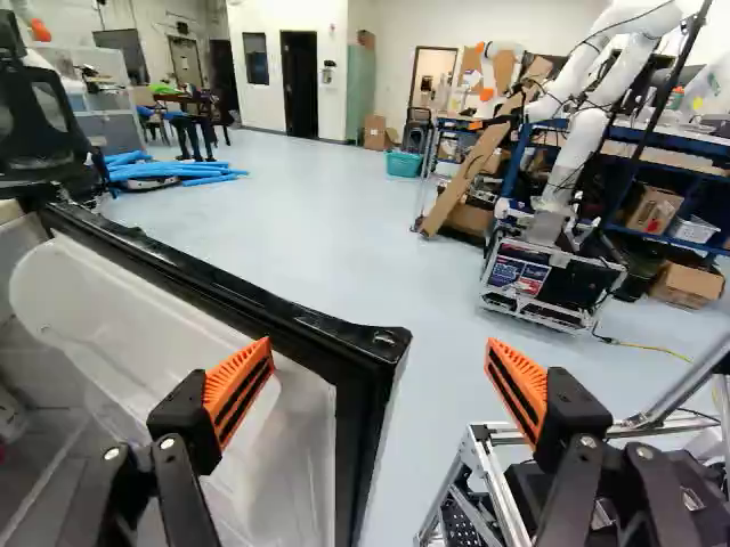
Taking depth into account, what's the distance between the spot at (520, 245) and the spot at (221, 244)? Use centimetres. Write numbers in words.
One hundred eighty-five centimetres
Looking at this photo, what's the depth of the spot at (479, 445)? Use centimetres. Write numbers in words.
Thirty-seven centimetres
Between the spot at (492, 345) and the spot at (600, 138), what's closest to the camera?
The spot at (492, 345)
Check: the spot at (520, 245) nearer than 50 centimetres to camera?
No
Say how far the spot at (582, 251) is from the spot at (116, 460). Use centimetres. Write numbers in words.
One hundred fifty-nine centimetres
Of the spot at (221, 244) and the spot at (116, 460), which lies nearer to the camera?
The spot at (116, 460)
